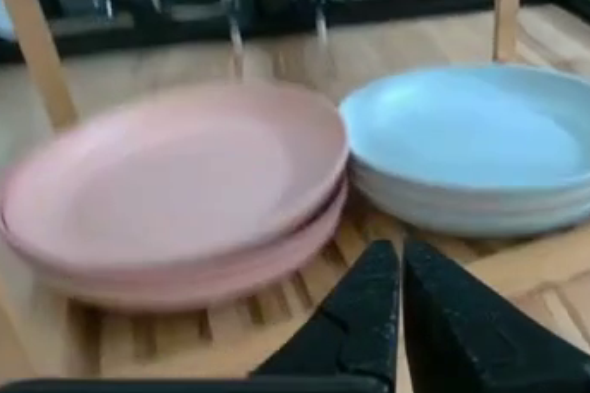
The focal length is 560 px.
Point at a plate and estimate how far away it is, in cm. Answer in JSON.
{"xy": [194, 172], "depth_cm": 36.1}
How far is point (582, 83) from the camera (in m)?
0.406
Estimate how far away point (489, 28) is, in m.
0.665
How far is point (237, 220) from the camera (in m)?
0.320
